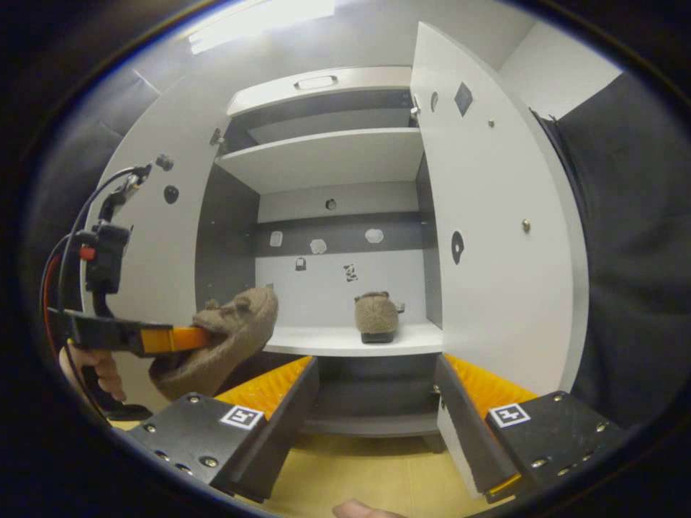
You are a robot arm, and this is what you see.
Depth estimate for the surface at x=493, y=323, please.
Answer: About 6 in
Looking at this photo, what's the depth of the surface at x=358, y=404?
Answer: About 17 in
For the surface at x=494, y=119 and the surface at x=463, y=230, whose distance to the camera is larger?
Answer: The surface at x=463, y=230
